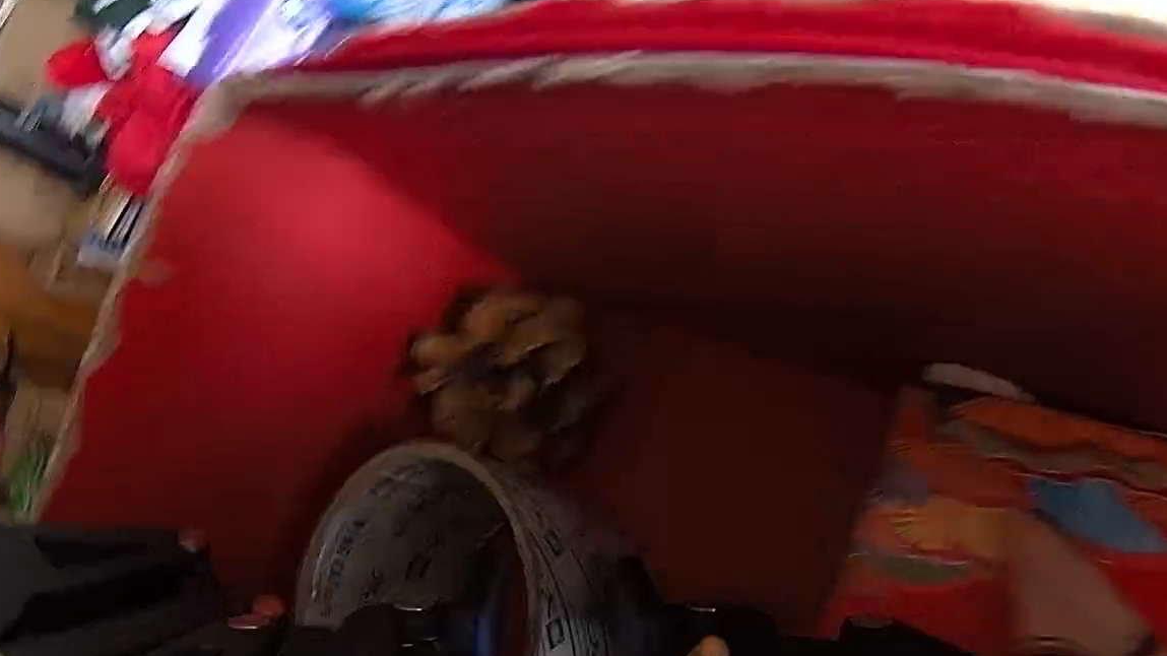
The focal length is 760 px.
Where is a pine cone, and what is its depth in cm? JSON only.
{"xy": [505, 378], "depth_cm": 19.2}
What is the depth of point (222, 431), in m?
0.17
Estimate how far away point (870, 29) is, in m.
0.06
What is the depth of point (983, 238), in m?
0.08
